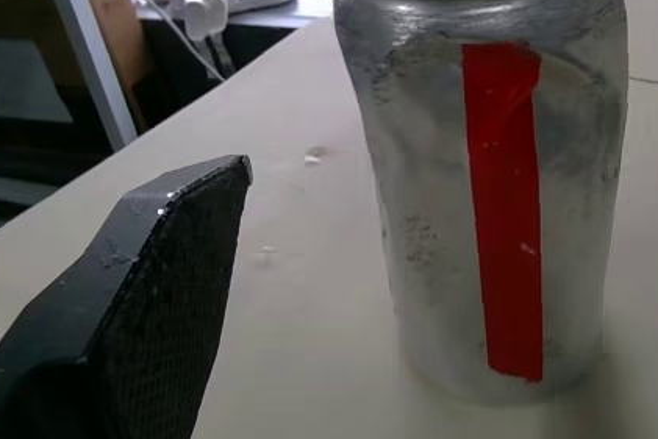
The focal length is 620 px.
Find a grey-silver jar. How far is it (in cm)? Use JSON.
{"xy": [483, 19], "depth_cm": 8.7}
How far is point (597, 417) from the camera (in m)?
0.126
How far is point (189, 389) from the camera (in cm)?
7.5
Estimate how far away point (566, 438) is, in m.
0.124
